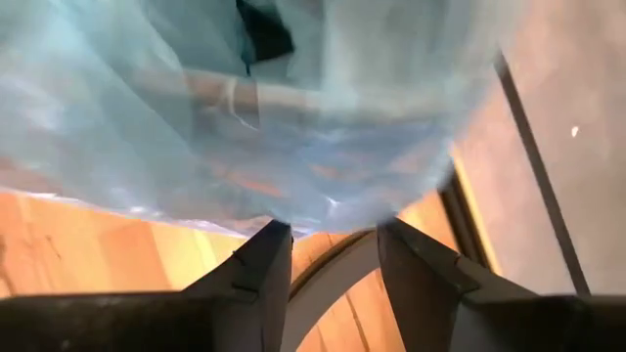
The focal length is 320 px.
(1) does the point at [1, 265] exceed 0.5 m in distance from the camera
Reply YES or NO.
Solution: NO
(2) Range to the point at [36, 280]?
Solution: Approx. 0.286 m
(3) Say the depth of the point at [266, 228].
Solution: Approx. 0.089 m
